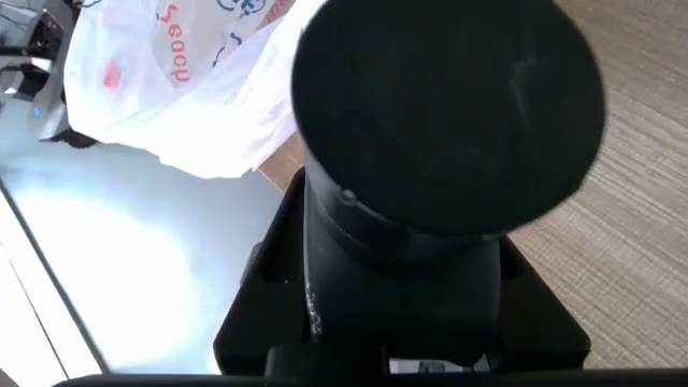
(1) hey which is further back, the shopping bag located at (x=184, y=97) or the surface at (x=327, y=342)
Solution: The shopping bag located at (x=184, y=97).
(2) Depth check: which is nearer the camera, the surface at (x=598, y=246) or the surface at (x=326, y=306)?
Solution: The surface at (x=326, y=306).
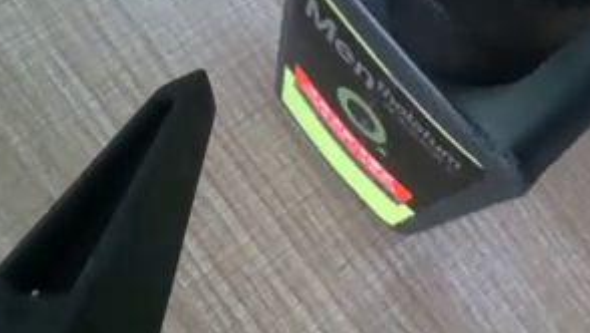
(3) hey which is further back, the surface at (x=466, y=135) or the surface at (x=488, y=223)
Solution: The surface at (x=488, y=223).
